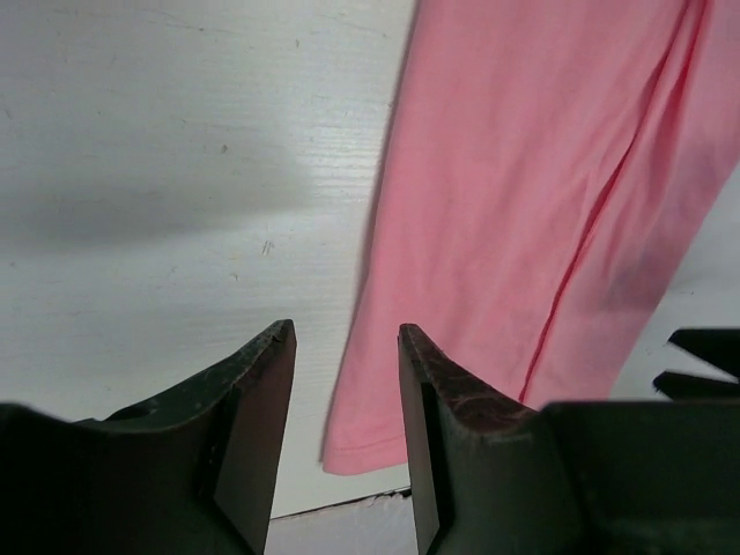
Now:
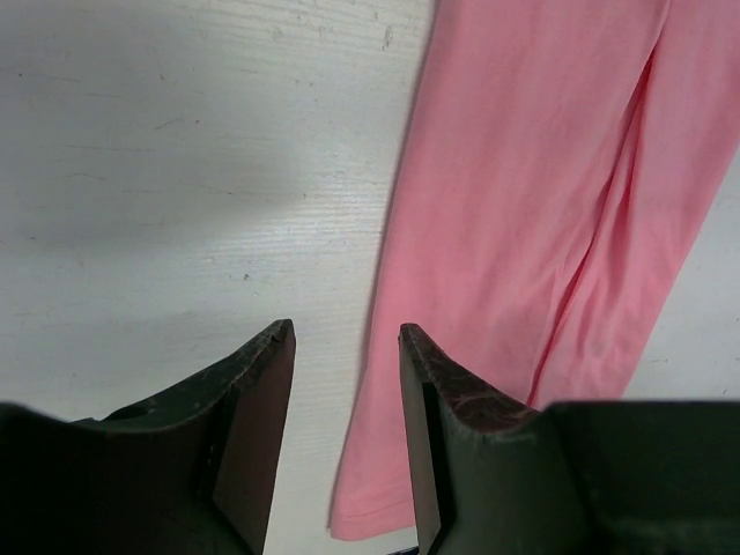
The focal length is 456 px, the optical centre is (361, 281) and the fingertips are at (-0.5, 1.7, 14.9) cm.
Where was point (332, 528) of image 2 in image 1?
[325, 462]
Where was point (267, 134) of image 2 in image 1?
out of view
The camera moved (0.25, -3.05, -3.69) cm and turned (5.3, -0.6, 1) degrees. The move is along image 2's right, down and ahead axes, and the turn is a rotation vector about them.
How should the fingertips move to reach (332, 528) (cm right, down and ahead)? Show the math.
Same point in image 1: (325, 462)
Lens distortion: small, but the point shifts too little to triangulate reliably
Depth ~ 30.7 cm
Right of the camera ~ -1.9 cm
Down from the camera ~ 16.8 cm
From the fingertips = (right, down, depth) - fingertips = (-1.9, 16.8, 30.7) - (-0.5, 1.7, 14.9) = (-1.4, 15.1, 15.8) cm
Between the fingers? no
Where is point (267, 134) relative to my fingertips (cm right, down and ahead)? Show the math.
Same point in image 1: out of view, so can't triangulate
Depth ~ 18.4 cm
Right of the camera = (x - centre x) * depth / focal length = (267 - 361) * 18.4 / 456 = -3.8 cm
Down from the camera = (y - centre y) * depth / focal length = (134 - 281) * 18.4 / 456 = -5.9 cm
From the fingertips = (right, down, depth) - fingertips = (-3.8, -5.9, 18.4) - (-0.5, 1.7, 14.9) = (-3.3, -7.6, 3.5) cm
Between the fingers? no
